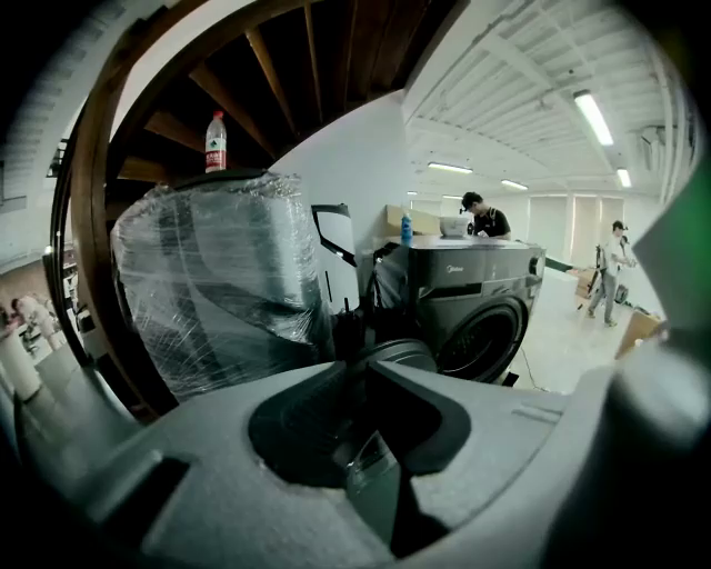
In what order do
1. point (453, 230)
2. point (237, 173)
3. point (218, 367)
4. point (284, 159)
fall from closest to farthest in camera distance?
point (237, 173), point (218, 367), point (453, 230), point (284, 159)

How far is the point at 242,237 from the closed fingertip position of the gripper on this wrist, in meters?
0.368

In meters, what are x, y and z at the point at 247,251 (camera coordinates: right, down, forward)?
(-0.246, -0.064, 0.339)

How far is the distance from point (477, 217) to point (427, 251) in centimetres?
185.3

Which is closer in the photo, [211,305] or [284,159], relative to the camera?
[211,305]

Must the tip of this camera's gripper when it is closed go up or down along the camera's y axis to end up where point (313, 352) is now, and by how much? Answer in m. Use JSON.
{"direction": "down", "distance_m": 0.156}

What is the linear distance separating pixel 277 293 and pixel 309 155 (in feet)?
5.260

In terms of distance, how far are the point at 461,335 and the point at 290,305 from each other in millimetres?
512

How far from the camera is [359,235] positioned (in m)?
1.717

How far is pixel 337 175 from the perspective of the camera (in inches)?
58.36

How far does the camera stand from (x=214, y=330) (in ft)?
1.087

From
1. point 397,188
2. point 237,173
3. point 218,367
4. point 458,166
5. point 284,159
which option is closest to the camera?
point 237,173

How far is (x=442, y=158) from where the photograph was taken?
3.278 meters

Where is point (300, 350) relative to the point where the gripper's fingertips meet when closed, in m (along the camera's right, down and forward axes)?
(-0.160, 0.140, 0.317)

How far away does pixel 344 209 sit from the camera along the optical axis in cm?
123.3

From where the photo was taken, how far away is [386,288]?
65.0 cm

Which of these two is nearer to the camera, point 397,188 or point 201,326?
point 201,326

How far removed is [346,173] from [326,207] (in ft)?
2.123

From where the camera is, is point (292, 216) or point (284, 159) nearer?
point (292, 216)

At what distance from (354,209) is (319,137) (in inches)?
32.17

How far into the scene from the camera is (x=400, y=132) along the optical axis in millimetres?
1448

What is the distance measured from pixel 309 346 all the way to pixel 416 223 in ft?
3.657

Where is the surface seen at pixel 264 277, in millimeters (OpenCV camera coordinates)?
(-218, -7, 373)

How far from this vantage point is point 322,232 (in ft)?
3.760

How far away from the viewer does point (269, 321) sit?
385 mm

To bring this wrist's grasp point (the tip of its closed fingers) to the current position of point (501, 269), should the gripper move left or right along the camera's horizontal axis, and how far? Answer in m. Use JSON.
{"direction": "right", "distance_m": 0.415}

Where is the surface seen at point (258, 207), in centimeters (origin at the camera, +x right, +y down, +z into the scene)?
(-21.7, -16.2, 32.5)
